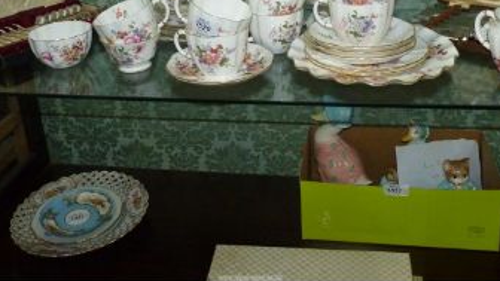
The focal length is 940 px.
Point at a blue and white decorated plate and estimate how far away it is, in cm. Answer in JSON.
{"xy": [79, 213], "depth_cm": 162.0}
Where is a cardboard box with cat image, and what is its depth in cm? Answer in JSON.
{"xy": [399, 204], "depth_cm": 144.7}
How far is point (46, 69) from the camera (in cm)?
138.2
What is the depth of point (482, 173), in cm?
150.6
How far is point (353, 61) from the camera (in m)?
1.27
